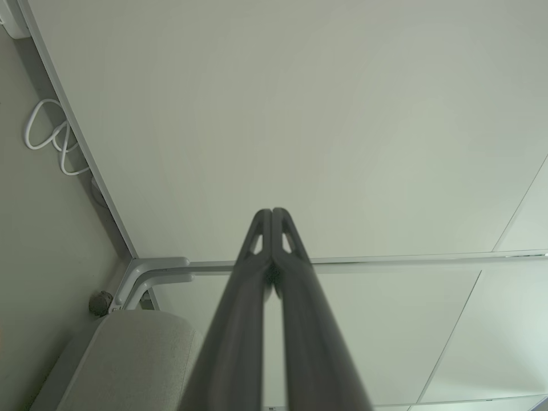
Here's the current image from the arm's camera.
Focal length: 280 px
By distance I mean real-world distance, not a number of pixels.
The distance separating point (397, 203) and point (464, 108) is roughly 28.9cm.
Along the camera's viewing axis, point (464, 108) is 62.0cm out.
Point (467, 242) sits 87.3cm from the camera.
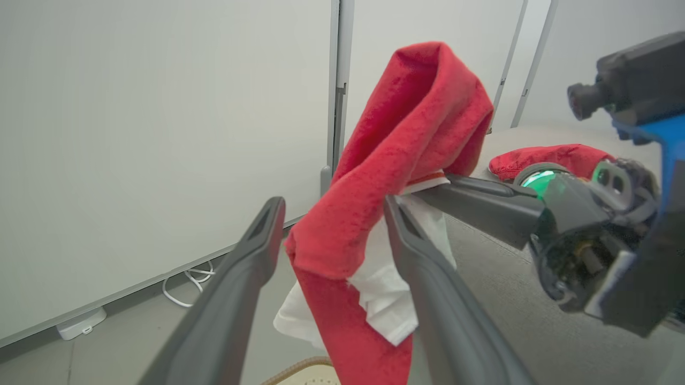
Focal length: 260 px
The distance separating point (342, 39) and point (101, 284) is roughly 85.3cm.
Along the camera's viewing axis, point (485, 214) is 13.4cm out.
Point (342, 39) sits 72.6cm from the camera.
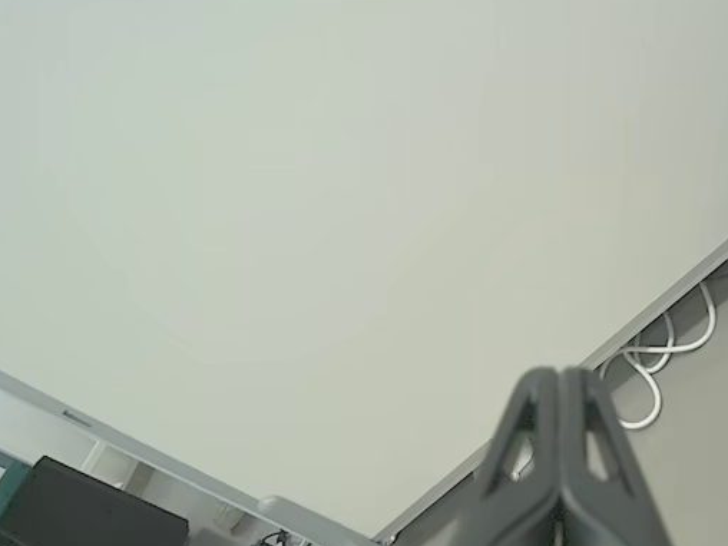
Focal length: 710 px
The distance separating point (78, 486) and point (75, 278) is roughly 147.2cm.
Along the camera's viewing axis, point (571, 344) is 82.1cm out.
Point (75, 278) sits 86.0cm from the camera.
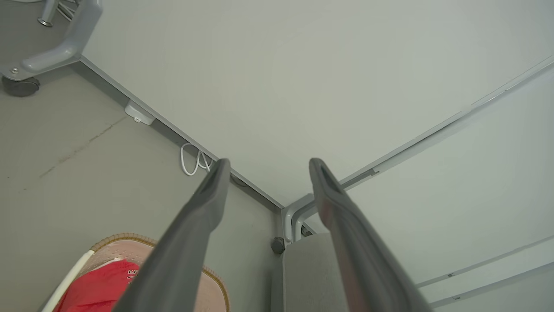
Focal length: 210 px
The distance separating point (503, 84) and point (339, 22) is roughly 58.3cm.
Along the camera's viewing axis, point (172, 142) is 78.2cm out.
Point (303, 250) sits 68.0cm from the camera.
